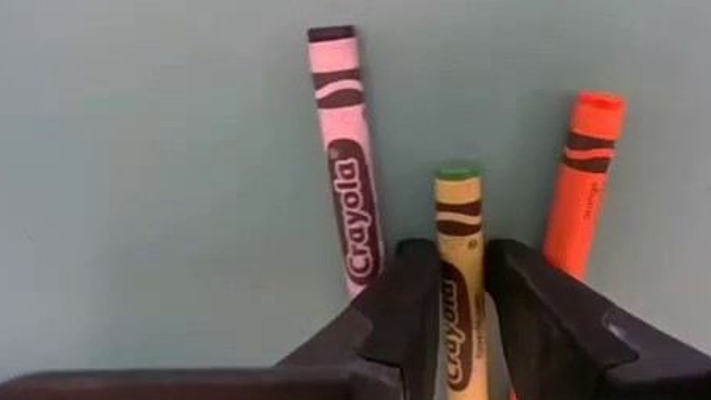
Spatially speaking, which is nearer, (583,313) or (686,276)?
(583,313)

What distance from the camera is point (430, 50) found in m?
0.086

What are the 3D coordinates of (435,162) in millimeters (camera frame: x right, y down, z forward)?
(15, -7, 94)

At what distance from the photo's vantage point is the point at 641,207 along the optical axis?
94mm

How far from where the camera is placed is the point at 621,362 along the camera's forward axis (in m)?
0.056

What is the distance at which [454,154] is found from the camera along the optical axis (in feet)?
0.306

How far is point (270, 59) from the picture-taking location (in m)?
0.089

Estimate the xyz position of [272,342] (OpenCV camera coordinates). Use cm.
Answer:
(-1.7, 3.0, 11.3)

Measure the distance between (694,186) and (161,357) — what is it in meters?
0.115

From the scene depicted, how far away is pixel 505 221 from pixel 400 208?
0.021 meters

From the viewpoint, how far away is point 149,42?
0.089 meters

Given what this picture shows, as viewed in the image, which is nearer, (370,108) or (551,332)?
(551,332)

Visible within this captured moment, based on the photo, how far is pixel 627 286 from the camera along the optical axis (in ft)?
0.334

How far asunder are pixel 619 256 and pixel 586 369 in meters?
0.049

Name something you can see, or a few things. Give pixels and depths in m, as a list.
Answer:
- green crayon (456,302): 0.100 m

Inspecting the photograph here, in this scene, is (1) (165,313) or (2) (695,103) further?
(1) (165,313)

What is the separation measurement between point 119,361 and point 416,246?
69 mm

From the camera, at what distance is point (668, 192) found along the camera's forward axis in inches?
3.65
